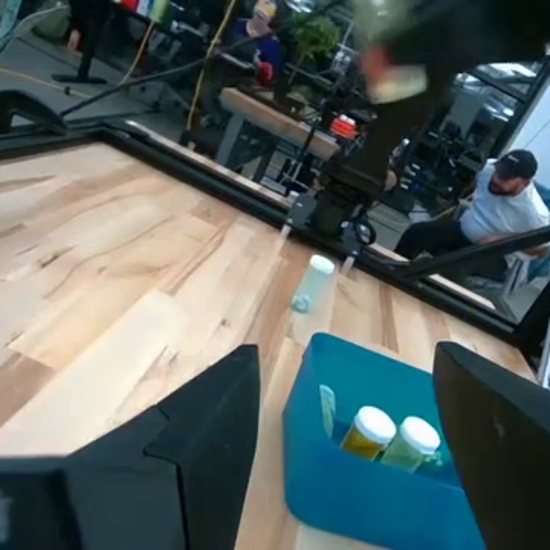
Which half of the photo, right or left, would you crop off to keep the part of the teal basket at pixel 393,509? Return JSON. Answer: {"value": "left"}
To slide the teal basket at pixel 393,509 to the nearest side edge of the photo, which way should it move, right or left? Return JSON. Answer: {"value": "right"}
